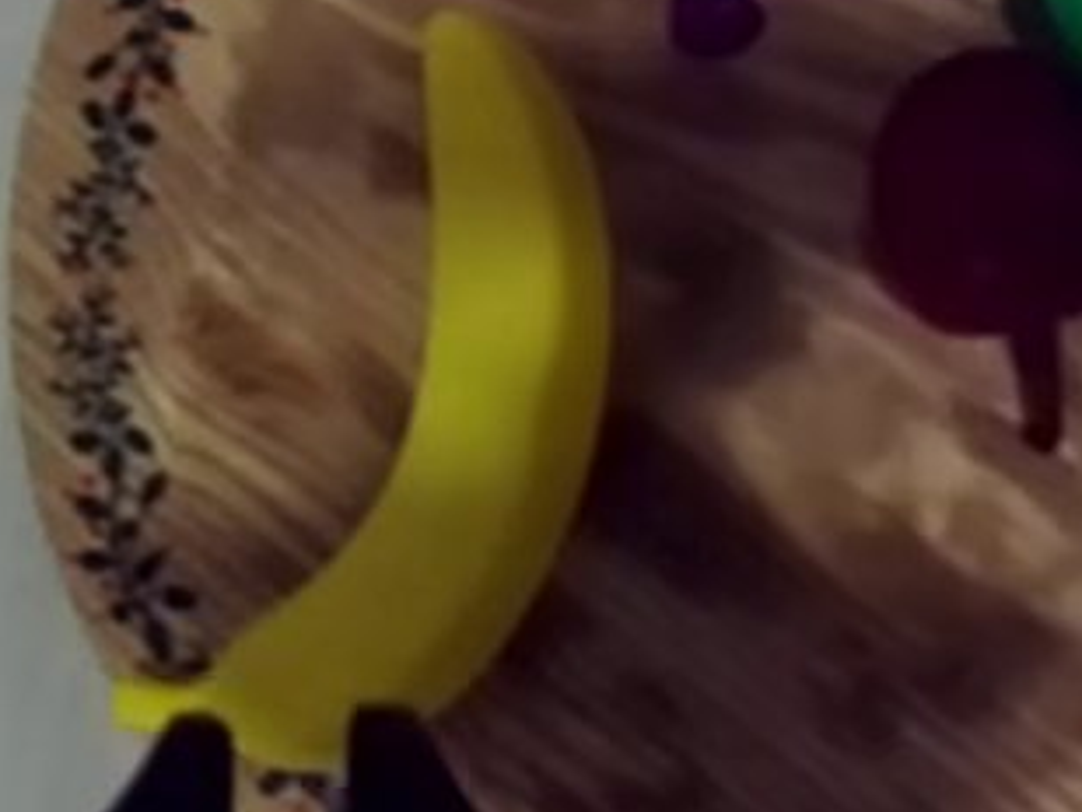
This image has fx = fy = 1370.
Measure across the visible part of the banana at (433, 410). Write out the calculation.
Physical size ≈ 12.9 cm
Edges: (265, 767), (573, 115)
Size in the image = √((573 − 265)² + (767 − 115)²) = 721 px
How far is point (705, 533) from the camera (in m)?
0.242
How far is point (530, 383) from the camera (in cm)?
21.7
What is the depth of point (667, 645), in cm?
24.5
